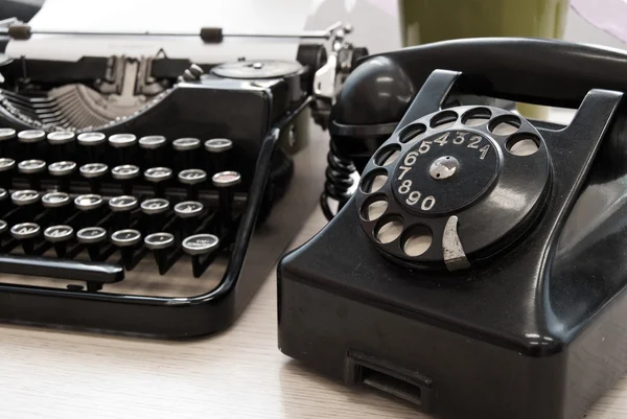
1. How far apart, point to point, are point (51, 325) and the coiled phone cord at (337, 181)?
The direct distance between point (51, 325) and the coiled phone cord at (337, 181) works out to 17.4 cm.
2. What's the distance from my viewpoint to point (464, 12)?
The camera sees point (464, 12) at a depth of 65.2 cm.
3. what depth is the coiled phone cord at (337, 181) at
The coiled phone cord at (337, 181) lies at roughly 61.9 cm from the camera.
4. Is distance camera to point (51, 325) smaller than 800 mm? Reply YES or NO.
YES
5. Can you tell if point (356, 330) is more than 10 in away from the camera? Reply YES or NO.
YES
